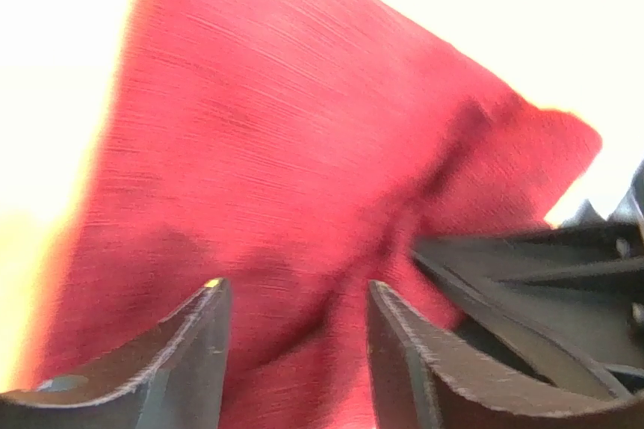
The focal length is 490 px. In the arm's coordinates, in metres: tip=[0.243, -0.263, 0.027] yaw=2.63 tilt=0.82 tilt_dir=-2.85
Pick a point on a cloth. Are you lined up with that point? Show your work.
Cloth: at (318, 140)
Where the gripper would land if lowered vertically: (264, 273)
Error right in the picture ≈ 0.022 m
Error up in the picture ≈ 0.043 m
Picture right, in the arm's axes = (cos(yaw), sin(yaw)) = (cos(2.63), sin(2.63)) = (-0.872, 0.490)
Picture up, in the arm's axes = (-sin(yaw), cos(yaw)) = (-0.490, -0.872)
Move = error right × picture right + error up × picture up = 0.022 × (-0.872, 0.490) + 0.043 × (-0.490, -0.872) = (-0.040, -0.027) m
Target = tip + move = (0.243, -0.263) + (-0.040, -0.027) = (0.203, -0.290) m
Length of the move = √((-0.040)² + (-0.027)²) = 0.048 m
Lined up (within 0.02 m)? 0.048 ≥ 0.02, so no
